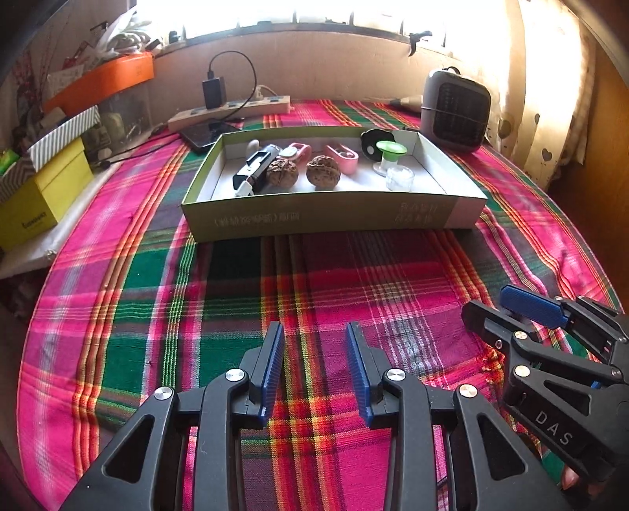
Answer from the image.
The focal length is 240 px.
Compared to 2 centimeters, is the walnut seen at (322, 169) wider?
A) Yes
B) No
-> A
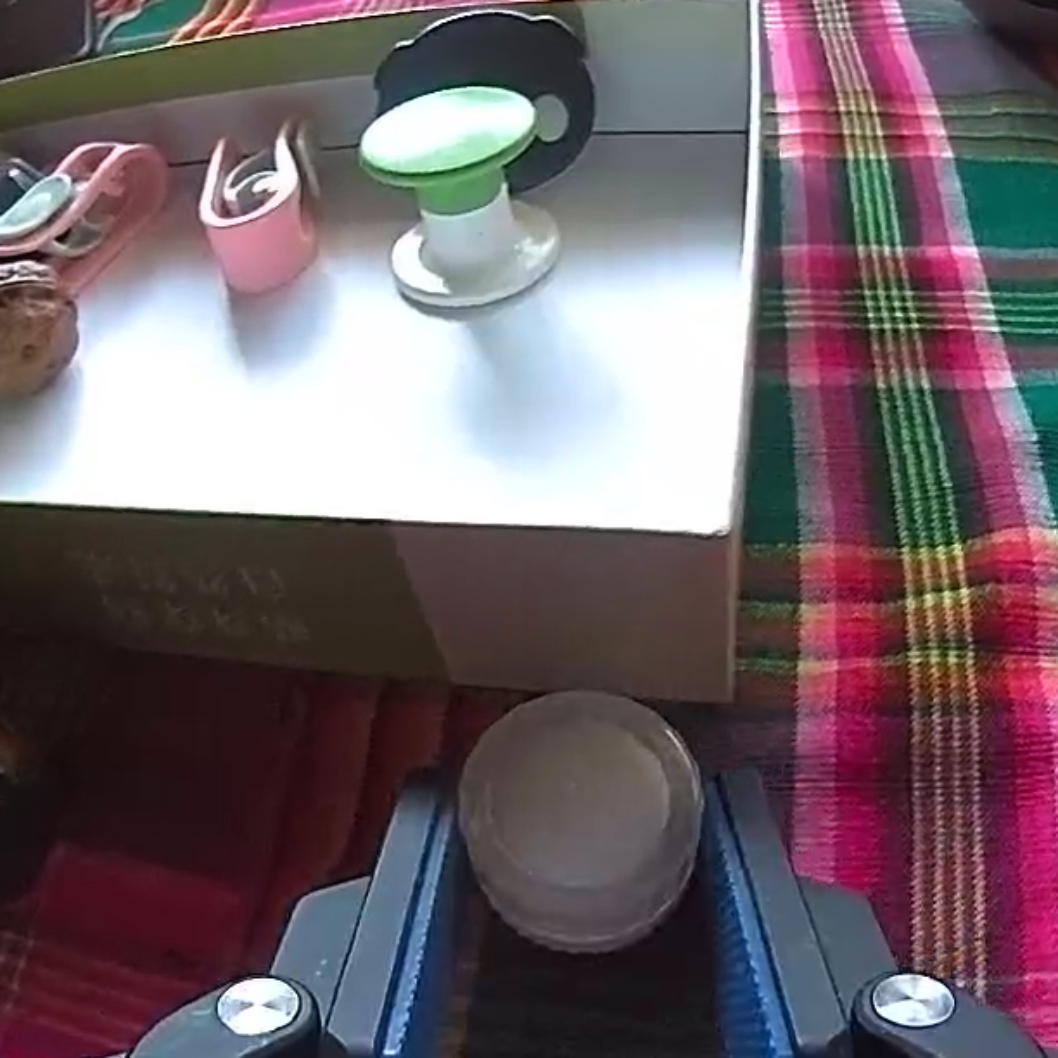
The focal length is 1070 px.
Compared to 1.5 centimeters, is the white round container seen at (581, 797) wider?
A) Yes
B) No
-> A
